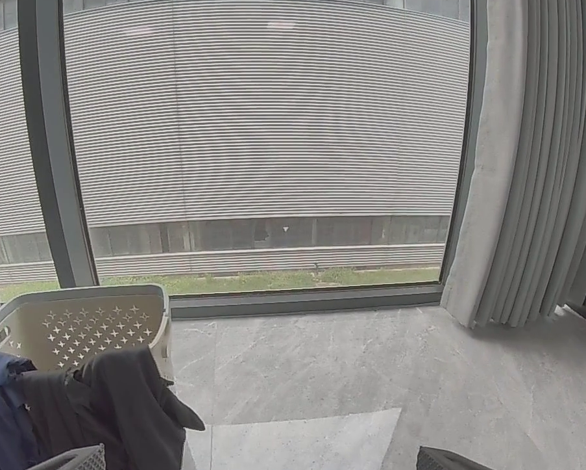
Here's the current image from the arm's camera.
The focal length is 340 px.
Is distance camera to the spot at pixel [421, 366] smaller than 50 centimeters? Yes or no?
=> no
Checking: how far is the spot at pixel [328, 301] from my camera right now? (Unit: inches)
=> 50 inches
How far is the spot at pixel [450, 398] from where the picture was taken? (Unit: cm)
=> 83 centimeters
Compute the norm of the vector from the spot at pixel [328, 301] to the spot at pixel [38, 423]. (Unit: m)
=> 1.03 meters
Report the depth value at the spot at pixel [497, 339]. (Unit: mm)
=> 1107 millimeters
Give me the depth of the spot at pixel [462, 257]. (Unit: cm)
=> 115 centimeters
